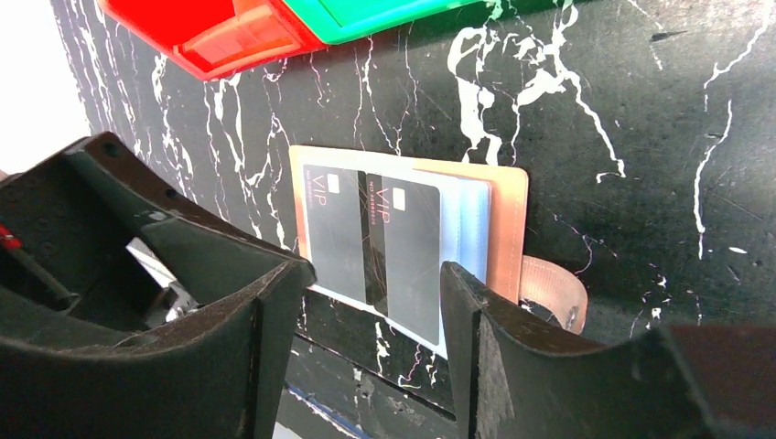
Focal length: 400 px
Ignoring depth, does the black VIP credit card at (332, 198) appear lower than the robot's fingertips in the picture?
No.
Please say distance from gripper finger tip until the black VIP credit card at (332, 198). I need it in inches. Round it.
4 in from the fingertips.
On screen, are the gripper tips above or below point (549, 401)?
The gripper tips appear above point (549, 401) in the picture.
